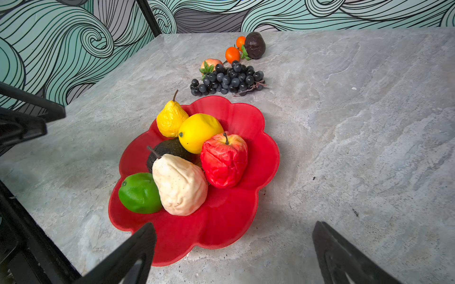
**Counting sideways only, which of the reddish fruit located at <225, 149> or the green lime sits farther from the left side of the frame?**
The reddish fruit.

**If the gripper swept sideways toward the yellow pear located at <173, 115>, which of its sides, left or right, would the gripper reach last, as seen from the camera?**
Left.

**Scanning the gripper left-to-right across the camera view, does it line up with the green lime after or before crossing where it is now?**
Before.

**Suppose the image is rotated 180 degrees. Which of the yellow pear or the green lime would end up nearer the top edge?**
The green lime.

